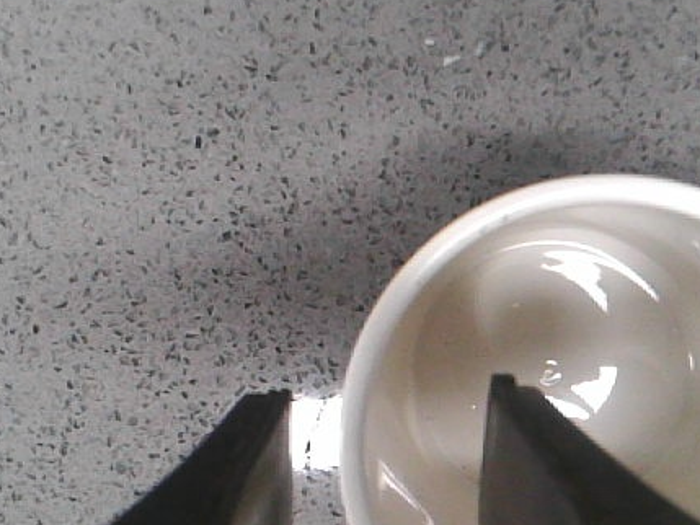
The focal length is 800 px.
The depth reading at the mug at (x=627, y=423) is 21.9 centimeters.
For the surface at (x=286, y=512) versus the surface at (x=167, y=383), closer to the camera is the surface at (x=286, y=512).
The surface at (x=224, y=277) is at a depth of 23.4 centimeters.
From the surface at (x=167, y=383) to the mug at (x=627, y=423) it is 13.1 centimeters.
